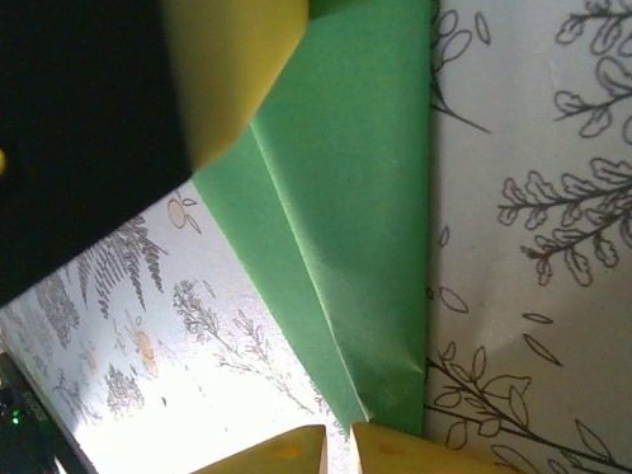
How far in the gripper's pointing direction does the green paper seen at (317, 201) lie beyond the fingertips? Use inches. 0.3 in from the fingertips.
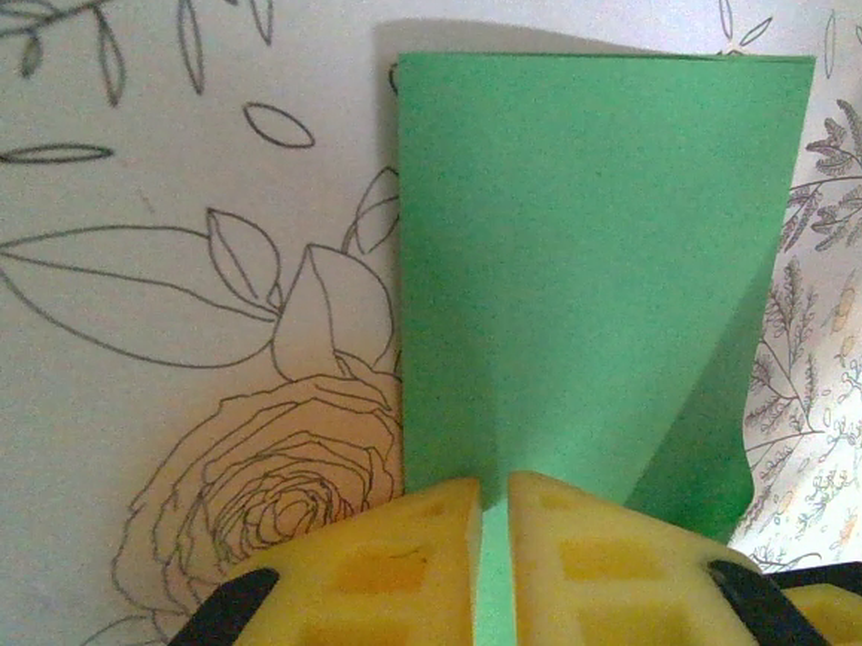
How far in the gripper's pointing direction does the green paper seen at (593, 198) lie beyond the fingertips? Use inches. 0.6 in from the fingertips.
